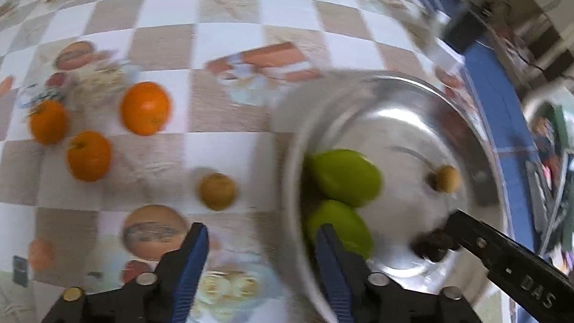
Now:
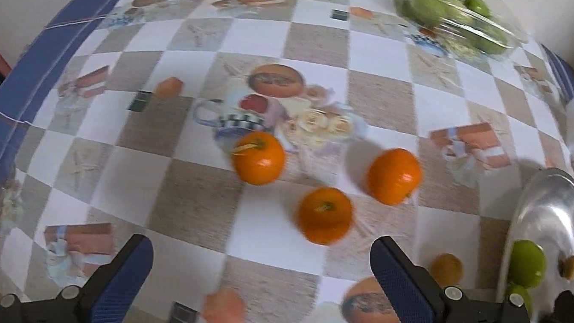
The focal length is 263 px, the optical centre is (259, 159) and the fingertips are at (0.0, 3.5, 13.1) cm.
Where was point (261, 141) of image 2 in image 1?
[41, 108]
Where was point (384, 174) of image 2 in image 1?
[124, 108]
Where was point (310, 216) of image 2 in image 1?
[73, 159]
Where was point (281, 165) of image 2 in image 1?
[62, 123]
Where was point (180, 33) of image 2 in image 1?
[17, 36]
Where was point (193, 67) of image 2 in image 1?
[21, 63]
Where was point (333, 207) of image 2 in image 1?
[82, 146]
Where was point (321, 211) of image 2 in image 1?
[75, 151]
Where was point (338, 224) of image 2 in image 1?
[92, 161]
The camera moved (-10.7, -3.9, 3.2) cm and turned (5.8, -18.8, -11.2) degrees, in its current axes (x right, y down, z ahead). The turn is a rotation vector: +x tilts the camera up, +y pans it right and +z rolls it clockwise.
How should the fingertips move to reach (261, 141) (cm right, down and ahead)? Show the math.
Same point in image 1: (41, 108)
Lens distortion: too large to triangulate
Estimated depth ~ 17.2 cm
Right of the camera = (x - centre x) * depth / focal length = (261 - 259) * 17.2 / 263 = 0.1 cm
Down from the camera = (y - centre y) * depth / focal length = (141 - 159) * 17.2 / 263 = -1.2 cm
Offset = (right, down, depth) - fingertips = (0.1, -1.2, 17.2) - (0.0, 3.5, 13.1) = (0.1, -4.7, 4.1) cm
Between the fingers? no
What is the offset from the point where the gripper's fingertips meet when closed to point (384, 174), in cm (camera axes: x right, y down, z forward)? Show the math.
Same point in image 1: (124, 108)
Lens distortion: too large to triangulate
Estimated depth ~ 15.2 cm
Right of the camera ~ 7.9 cm
Down from the camera ~ 1.0 cm
Offset = (right, down, depth) - fingertips = (7.9, 1.0, 15.2) - (0.0, 3.5, 13.1) = (7.9, -2.5, 2.1) cm
Between the fingers? no
